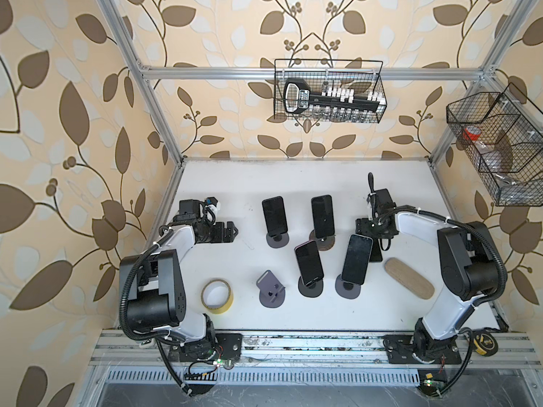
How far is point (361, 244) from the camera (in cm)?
81.4
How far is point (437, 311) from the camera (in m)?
0.607
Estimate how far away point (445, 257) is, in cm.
51.7
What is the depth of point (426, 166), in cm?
121.1
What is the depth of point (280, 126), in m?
1.126
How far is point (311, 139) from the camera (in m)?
1.181
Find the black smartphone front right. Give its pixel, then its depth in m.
(358, 254), 0.809 m
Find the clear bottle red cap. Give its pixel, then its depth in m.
(490, 155), 0.713 m
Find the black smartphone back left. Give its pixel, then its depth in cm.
(275, 207), 87.5 cm
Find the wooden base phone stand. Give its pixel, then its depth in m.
(323, 244), 0.964 m
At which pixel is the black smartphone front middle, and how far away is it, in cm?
(309, 260), 76.8 cm
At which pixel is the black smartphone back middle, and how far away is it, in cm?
(322, 205), 88.2 cm
